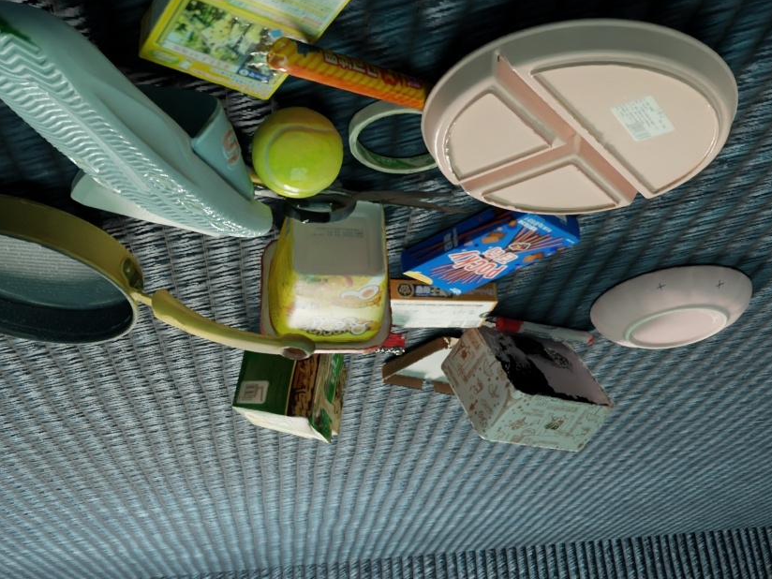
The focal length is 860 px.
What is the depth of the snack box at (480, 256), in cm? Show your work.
Edge pixels: (414, 278), (562, 215)
True size across the line of sight ≈ 15.5 cm
Apparent size = sqrt((562 - 414)^2 + (278 - 215)^2) = 161 px
Depth = focal length * true size / apparent size = 860 * 15.5 / 161 = 82.8 cm
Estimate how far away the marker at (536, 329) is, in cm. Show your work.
Edge pixels: (489, 322), (595, 339)
True size across the line of sight ≈ 13.1 cm
Apparent size = sqrt((595 - 489)^2 + (339 - 322)^2) = 107 px
Depth = focal length * true size / apparent size = 860 * 13.1 / 107 = 105.3 cm
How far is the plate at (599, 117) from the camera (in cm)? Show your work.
Edge pixels: (424, 143), (736, 91)
True size across the line of sight ≈ 23.1 cm
Apparent size = sqrt((736 - 424)^2 + (143 - 91)^2) = 316 px
Depth = focal length * true size / apparent size = 860 * 23.1 / 316 = 62.9 cm
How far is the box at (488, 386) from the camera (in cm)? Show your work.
Edge pixels: (382, 367), (612, 406)
True size across the line of sight ≈ 29.1 cm
Apparent size = sqrt((612 - 382)^2 + (406 - 367)^2) = 233 px
Depth = focal length * true size / apparent size = 860 * 29.1 / 233 = 107.4 cm
